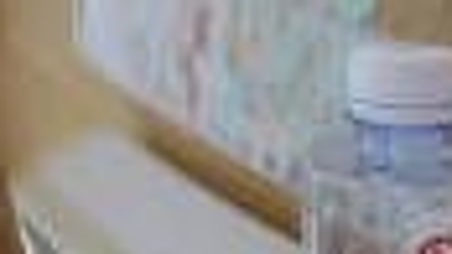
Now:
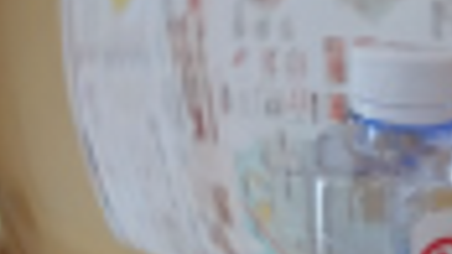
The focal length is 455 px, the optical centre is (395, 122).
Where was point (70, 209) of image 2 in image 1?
[41, 17]
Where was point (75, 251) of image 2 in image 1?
[31, 66]
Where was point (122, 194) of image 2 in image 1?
[100, 3]
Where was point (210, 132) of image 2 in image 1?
out of view
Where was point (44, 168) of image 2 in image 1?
out of view
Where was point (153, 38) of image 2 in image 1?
out of view
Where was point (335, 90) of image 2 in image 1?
out of view
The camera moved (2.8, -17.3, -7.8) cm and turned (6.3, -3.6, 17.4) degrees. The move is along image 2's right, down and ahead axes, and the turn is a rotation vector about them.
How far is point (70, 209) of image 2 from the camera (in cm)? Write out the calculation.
Match in image 1: (41, 17)
Lens distortion: too large to triangulate
Estimated depth ≈ 125.8 cm
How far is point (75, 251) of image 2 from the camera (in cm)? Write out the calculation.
Match in image 1: (31, 66)
Lens distortion: too large to triangulate
Estimated depth ≈ 135.9 cm
